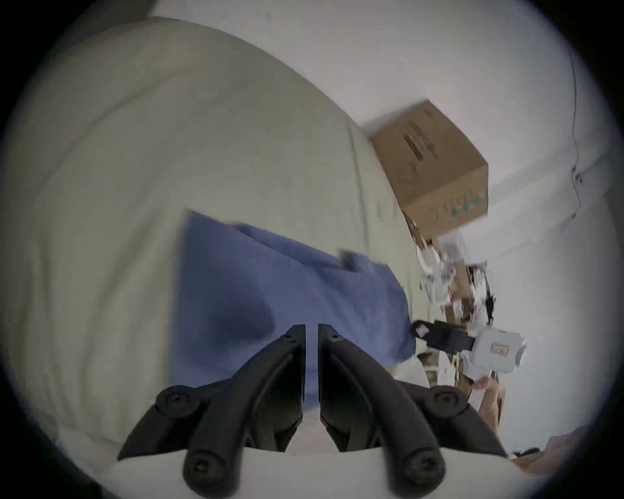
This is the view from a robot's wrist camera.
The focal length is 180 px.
Input: The spot at (199, 157) — depth, in mm? Digits only.
Output: 160
Input: Is the separation between the spot at (304, 165) and the camera under 700 millimeters?
Output: yes
Input: What is the distance between the camera and the spot at (212, 268), in mm? Digits only.
Output: 137
Input: how far is the spot at (212, 268) from the spot at (378, 99) in real life
(Unit: mm) Digits only.
Output: 1188
Input: The spot at (304, 165) is how far from the spot at (199, 157), in mm? Digits only.
Output: 182
Input: Quick check: how far is the spot at (298, 211) from the spot at (356, 175), in mm? Digits only.
Output: 314
Input: Which one is farther, camera-wise: the spot at (356, 175) or the spot at (378, 99)?
Output: spot at (378, 99)
